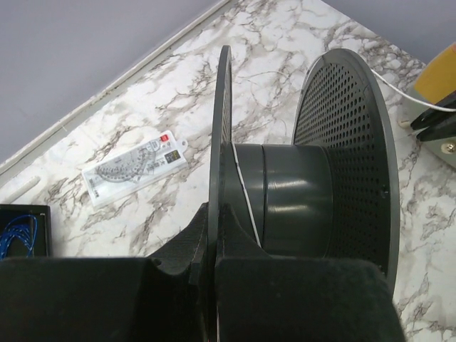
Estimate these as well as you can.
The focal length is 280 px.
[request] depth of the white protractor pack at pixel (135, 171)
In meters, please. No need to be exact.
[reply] 0.50
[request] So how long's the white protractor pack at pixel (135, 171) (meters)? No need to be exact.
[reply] 0.19
